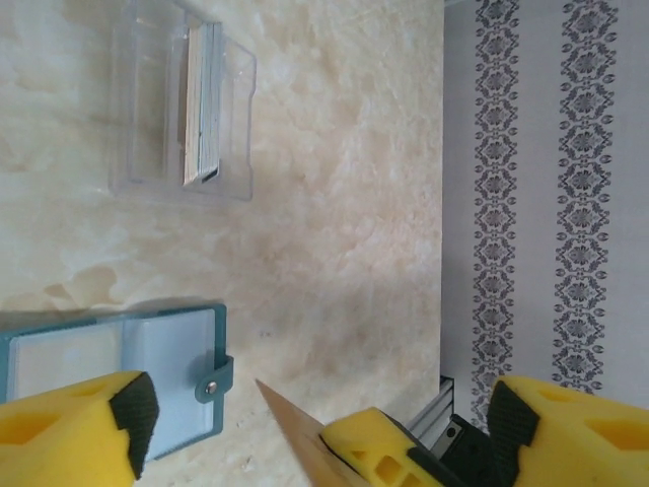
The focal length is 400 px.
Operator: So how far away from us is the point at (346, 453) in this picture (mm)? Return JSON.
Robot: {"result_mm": 171}
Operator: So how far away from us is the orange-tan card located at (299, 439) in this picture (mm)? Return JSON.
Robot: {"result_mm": 173}
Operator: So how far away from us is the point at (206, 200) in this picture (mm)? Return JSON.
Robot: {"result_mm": 306}
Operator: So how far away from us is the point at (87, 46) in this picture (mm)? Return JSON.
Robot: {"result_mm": 234}
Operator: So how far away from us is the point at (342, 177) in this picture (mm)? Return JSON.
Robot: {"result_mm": 451}
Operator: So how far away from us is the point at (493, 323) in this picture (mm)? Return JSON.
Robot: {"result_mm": 719}
